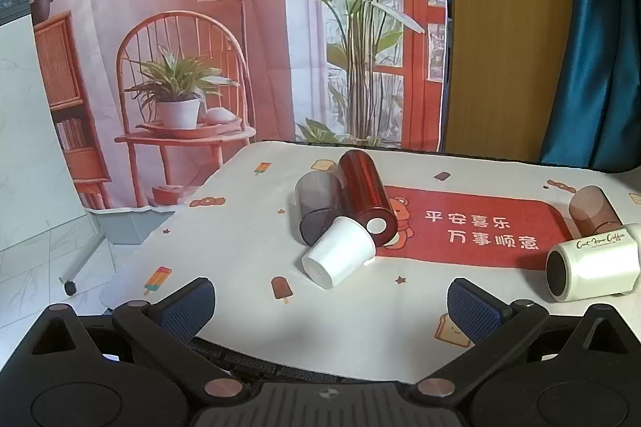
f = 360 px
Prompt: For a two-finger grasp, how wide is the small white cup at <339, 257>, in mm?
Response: About 55 millimeters across.

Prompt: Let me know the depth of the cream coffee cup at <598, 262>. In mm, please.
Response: Looks like 317 millimeters.

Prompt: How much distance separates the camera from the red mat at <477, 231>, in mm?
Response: 487 millimeters, roughly.

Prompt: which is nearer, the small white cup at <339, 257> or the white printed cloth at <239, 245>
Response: The small white cup is the nearer one.

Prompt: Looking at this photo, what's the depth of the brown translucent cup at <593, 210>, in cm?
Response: I'd estimate 42.7 centimeters.

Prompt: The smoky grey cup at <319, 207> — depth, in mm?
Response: It's about 450 millimeters away.

